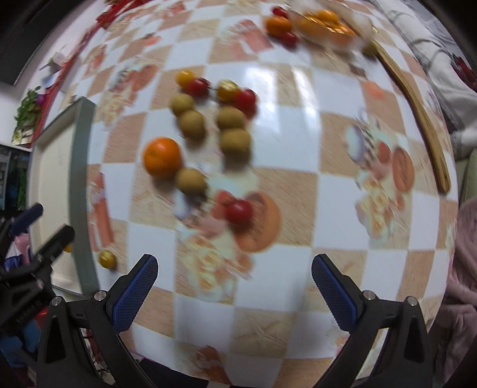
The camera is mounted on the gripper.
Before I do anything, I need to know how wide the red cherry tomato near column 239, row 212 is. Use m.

0.021 m

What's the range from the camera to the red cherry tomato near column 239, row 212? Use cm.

14.4 cm

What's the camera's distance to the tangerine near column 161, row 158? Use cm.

14.6 cm

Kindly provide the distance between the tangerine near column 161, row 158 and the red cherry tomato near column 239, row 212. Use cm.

8.1 cm

